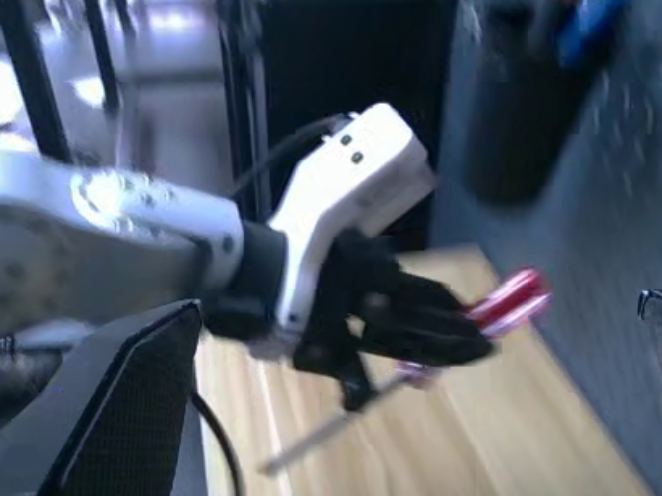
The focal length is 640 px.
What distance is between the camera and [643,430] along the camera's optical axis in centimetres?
42.5

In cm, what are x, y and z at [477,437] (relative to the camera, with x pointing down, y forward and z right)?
(13.5, 45.0, 10.5)

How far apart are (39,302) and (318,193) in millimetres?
119

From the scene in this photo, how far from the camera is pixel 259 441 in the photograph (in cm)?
45.3

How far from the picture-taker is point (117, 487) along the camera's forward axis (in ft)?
0.24

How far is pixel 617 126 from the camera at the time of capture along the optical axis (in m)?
0.39

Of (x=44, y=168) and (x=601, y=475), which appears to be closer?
(x=44, y=168)

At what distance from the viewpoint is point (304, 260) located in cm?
27.8

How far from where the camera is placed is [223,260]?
0.27 meters

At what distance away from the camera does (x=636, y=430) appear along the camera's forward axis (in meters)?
0.43

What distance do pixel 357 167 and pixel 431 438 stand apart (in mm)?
252

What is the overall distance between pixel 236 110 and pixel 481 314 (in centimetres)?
75.0

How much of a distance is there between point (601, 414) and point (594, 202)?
16.0cm

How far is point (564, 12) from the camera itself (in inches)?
13.50

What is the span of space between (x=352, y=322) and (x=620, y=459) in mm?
255

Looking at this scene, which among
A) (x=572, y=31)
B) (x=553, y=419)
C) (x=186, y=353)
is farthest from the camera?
(x=553, y=419)

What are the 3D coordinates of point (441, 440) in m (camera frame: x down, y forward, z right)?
(0.137, 0.450, 0.079)

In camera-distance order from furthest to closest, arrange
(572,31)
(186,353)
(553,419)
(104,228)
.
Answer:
(553,419), (572,31), (104,228), (186,353)

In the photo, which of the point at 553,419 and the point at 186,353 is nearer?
the point at 186,353

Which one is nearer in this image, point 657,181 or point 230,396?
point 657,181

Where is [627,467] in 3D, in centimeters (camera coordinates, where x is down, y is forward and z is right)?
(15.1, 42.5, 20.4)

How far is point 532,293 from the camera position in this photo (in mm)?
309

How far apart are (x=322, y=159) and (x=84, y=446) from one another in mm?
233
